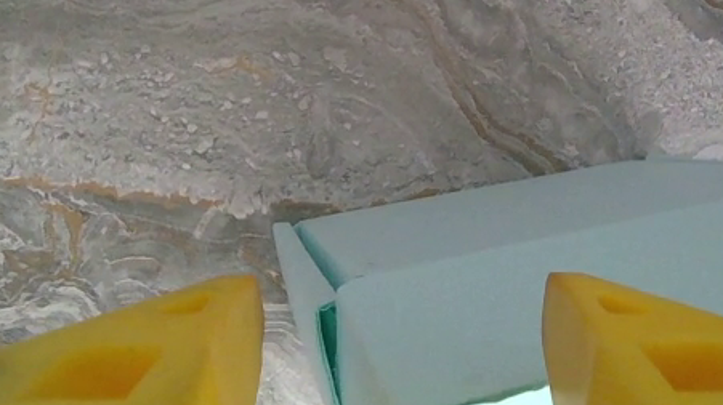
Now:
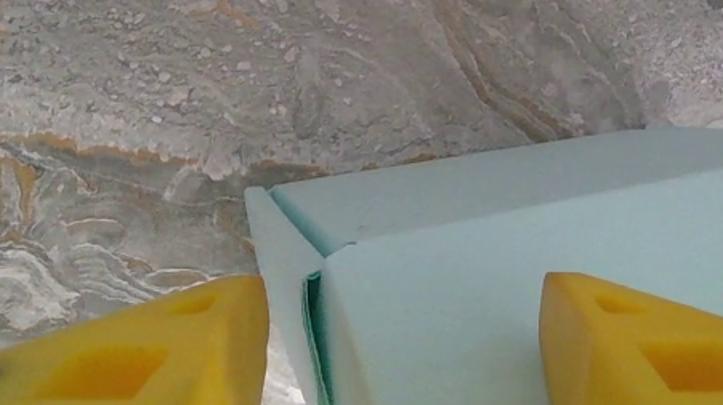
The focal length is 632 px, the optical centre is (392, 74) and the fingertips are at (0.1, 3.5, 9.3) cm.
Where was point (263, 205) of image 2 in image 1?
[287, 240]
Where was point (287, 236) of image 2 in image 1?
[306, 268]
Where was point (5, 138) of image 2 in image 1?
[56, 188]
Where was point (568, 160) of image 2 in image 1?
[566, 193]
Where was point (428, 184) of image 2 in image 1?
[434, 217]
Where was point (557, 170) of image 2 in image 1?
[556, 203]
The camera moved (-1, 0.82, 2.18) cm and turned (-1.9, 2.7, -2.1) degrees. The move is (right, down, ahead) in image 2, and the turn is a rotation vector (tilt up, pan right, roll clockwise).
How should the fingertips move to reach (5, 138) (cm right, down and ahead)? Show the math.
Same point in image 1: (56, 188)
Lens distortion: small
Without the rotation = (56, 188) rotated by (1.9, -2.7, 2.1) degrees = (15, 156)
Parallax in y = 156 - 138 = 18 px
Pixels from centre = 156 - 74 = 82 px
Depth = (focal length × move down - pixels from centre × move ahead) / parallax = (632 × 0.82 - 82 × 2.18) / 18 = (518.24 - 178.76) / 18 = 339.48 / 18 = 18.9 cm
Right of the camera ≈ -11.8 cm
Down from the camera ≈ 1.9 cm
Offset = (right, down, depth) - fingertips = (-11.8, 1.9, 18.9) - (0.1, 3.5, 9.3) = (-11.9, -1.6, 9.6) cm
Would the fingertips close on that exact spot? no
